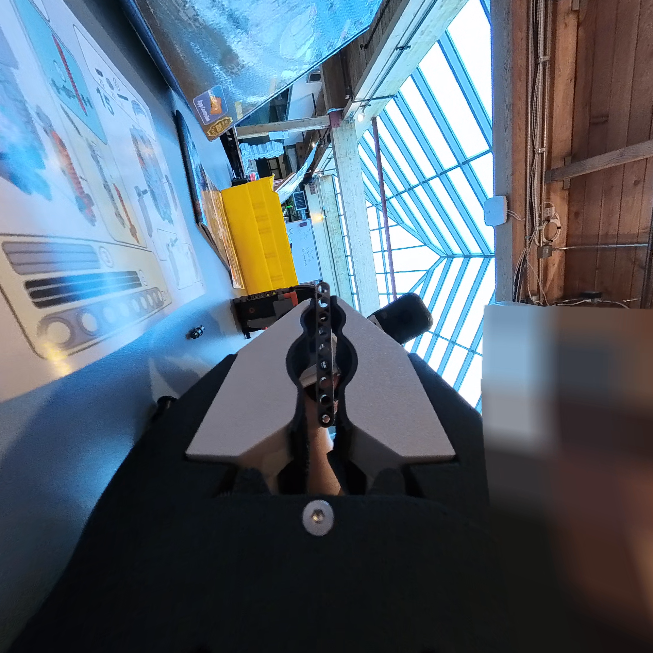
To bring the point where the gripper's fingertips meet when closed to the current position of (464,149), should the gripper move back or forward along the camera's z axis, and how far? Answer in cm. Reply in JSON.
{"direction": "forward", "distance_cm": 472.1}

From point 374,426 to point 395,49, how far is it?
19.535 ft

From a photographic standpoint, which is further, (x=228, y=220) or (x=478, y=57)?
(x=478, y=57)

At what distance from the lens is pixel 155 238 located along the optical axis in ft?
0.46

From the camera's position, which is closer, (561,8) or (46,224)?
(46,224)

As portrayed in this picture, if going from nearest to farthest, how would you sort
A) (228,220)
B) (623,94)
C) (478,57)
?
(228,220) → (623,94) → (478,57)

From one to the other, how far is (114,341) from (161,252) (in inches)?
3.49

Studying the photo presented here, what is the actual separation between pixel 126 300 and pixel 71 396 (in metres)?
0.03

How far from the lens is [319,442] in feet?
0.88

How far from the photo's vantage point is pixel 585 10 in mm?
2042

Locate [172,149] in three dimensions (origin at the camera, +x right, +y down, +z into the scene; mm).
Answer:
(-128, -148, 228)

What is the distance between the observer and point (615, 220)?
2.17 meters

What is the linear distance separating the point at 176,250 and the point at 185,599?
0.562 feet

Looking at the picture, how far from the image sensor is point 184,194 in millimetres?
232

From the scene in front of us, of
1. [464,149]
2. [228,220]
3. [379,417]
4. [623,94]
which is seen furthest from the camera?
[464,149]

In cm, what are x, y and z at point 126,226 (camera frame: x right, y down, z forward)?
(-7.6, -3.8, 10.4)

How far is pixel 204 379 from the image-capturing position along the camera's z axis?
3.37 inches

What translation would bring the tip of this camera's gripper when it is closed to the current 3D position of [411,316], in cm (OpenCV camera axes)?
(8.7, 0.4, 12.8)

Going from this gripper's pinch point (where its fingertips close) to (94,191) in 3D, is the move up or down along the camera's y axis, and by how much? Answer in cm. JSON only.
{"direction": "up", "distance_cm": 2.8}

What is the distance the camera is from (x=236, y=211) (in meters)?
0.52

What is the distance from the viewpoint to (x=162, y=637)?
0.04 meters

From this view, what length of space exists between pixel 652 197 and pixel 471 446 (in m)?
3.13

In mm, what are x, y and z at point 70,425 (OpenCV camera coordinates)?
(-62, 24, 66)

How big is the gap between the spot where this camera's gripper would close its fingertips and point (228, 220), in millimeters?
451

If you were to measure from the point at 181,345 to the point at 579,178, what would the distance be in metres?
3.39

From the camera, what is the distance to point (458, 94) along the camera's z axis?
4510mm

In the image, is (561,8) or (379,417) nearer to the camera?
(379,417)
